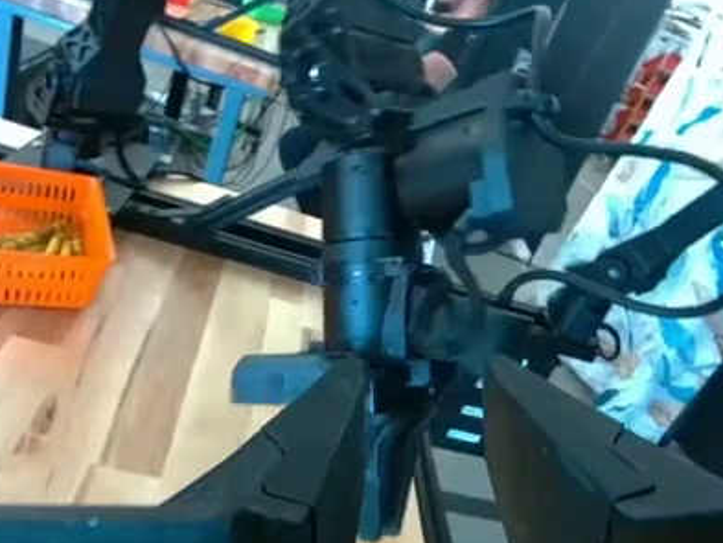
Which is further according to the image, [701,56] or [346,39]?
[701,56]

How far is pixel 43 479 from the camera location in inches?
13.84

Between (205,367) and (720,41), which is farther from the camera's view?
(720,41)

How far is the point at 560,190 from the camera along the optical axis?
0.954ft

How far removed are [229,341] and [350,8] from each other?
308 mm

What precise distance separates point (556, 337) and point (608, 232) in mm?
2219

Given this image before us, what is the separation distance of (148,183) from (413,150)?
524mm

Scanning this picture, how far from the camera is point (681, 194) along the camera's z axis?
7.649 feet

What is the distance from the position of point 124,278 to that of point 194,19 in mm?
1403

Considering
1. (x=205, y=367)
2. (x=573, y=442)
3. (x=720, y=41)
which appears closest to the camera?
(x=573, y=442)

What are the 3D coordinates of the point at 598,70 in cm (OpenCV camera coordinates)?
(139.1, -117.5, 346.8)

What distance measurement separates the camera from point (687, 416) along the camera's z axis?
7.191ft

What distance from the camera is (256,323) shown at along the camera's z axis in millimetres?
569

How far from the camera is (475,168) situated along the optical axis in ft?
0.876

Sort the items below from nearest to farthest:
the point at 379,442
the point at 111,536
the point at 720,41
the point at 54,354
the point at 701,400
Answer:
the point at 111,536 → the point at 379,442 → the point at 54,354 → the point at 701,400 → the point at 720,41

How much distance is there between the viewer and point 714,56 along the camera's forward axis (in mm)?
2311

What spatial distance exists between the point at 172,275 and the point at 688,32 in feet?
8.786

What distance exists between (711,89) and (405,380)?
2515 mm

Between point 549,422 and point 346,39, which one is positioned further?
point 346,39

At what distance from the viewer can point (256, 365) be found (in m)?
0.257

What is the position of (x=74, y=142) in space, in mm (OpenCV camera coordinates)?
(-280, -126, 587)

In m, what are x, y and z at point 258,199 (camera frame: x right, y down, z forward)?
(-0.105, -0.073, 0.612)

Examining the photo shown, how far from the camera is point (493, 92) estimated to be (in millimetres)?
271
